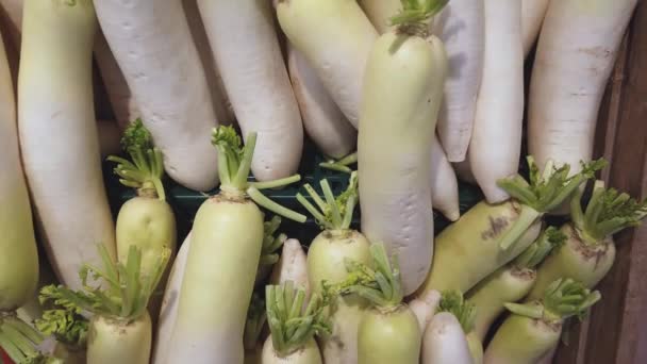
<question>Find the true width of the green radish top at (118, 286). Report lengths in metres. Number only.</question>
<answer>0.100</answer>
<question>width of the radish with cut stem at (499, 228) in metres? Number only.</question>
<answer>0.063</answer>
